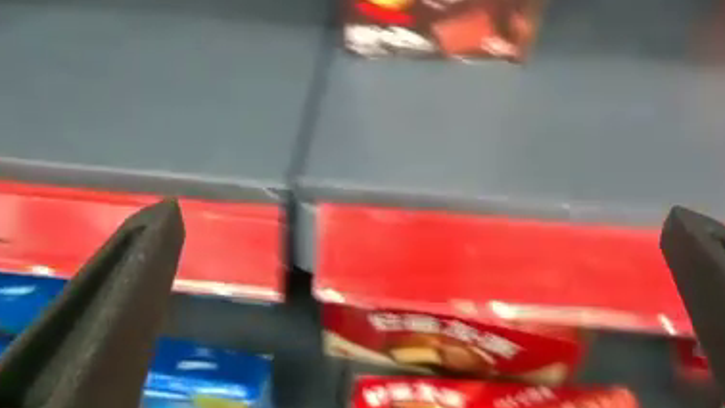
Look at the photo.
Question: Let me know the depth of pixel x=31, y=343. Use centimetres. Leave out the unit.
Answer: 8.3

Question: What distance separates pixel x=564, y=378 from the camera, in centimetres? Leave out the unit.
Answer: 53.5

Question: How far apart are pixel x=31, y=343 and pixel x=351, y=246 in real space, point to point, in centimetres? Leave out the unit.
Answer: 14.8

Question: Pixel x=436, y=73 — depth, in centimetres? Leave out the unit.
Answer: 27.8

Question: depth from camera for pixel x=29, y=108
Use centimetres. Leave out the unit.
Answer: 25.5

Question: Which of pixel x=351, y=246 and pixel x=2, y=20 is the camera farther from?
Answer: pixel x=2, y=20

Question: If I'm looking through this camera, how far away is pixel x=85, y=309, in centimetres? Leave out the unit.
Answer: 9.2

